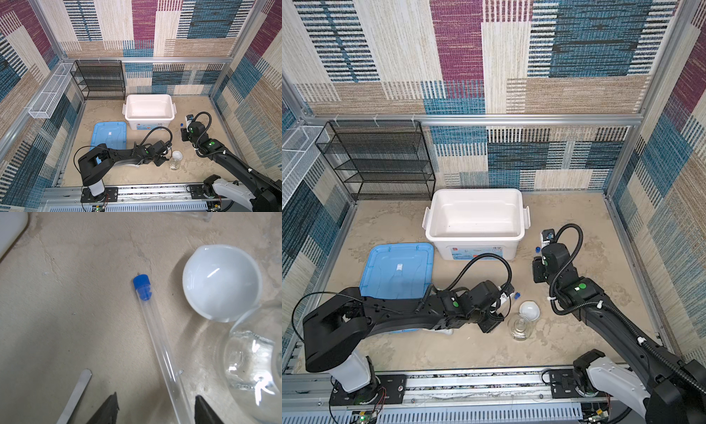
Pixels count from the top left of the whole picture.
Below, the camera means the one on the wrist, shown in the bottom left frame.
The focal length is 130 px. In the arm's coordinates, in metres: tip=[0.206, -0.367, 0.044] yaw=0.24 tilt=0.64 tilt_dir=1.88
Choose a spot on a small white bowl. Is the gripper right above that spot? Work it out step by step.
Small white bowl: at (220, 282)
Spot straight below the gripper: (156, 391)
Offset right in the image ≈ 0.062 m
Offset up in the image ≈ 0.094 m
Image right, in the arm's axes = (cos(yaw), sin(yaw)) = (cos(0.24), sin(0.24)) = (0.971, 0.238)
Image up, in the arm's axes = (-sin(yaw), cos(yaw)) = (-0.238, 0.971)
Move = offset right * image right + offset up * image up = 0.062 * (0.971, 0.238) + 0.094 * (-0.238, 0.971) = (0.038, 0.106) m
Target = tip + move = (0.206, -0.367) + (0.038, 0.106) = (0.244, -0.261) m
Distance to move = sqrt(0.038^2 + 0.106^2) = 0.113 m
Lined up (within 0.02 m)? 0.113 >= 0.02, so no
